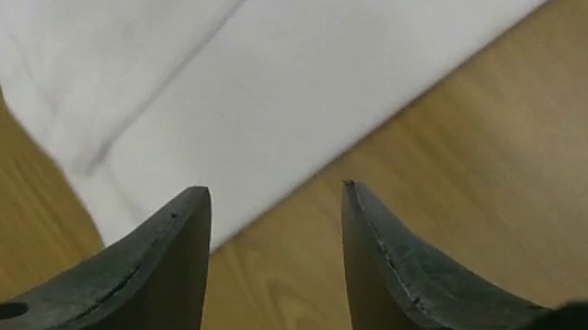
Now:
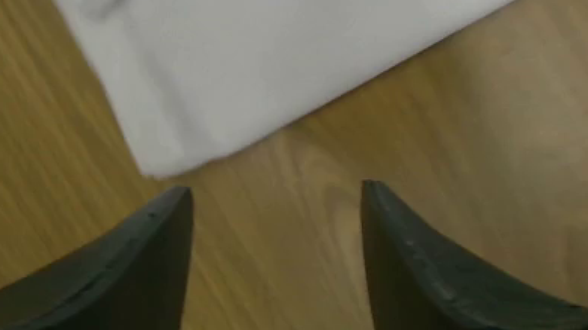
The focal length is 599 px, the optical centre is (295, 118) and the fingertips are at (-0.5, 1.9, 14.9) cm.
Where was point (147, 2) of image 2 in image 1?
[120, 156]
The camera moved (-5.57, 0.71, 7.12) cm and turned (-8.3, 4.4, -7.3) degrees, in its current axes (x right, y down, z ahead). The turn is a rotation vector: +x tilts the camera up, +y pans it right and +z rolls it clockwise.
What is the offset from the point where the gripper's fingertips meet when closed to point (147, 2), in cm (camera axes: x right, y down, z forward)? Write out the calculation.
Match in image 1: (120, 156)
Lens distortion: small
Corrected for the turn = (120, 156) rotated by (8.3, -4.4, 7.3) degrees = (70, 43)
Disparity in x = 70 - 147 = -77 px
Pixels from centre = 70 - 295 = -225 px
Depth = (focal length * move right - pixels from centre * move ahead) / disparity = (599 * (-5.57) - (-225) * 7.12) / (-77) = (-3336.43 - (-1602)) / (-77) = -1734.43 / (-77) = 22.5 cm
Right of the camera = (x - centre x) * depth / focal length = (147 - 295) * 22.5 / 599 = -5.6 cm
Down from the camera = (y - centre y) * depth / focal length = (2 - 118) * 22.5 / 599 = -4.4 cm
Offset = (right, down, depth) - fingertips = (-5.6, -4.4, 22.5) - (-0.5, 1.9, 14.9) = (-5.1, -6.3, 7.6) cm
Between the fingers? no
